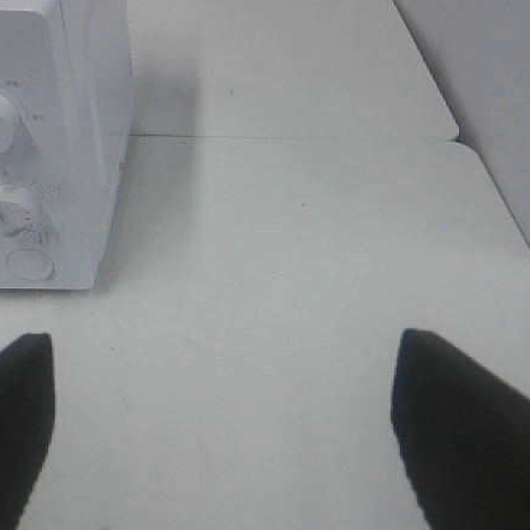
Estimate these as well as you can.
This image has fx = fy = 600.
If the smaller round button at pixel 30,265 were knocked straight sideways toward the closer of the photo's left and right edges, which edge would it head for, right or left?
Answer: Left.
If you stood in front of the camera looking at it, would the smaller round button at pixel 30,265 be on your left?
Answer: No.
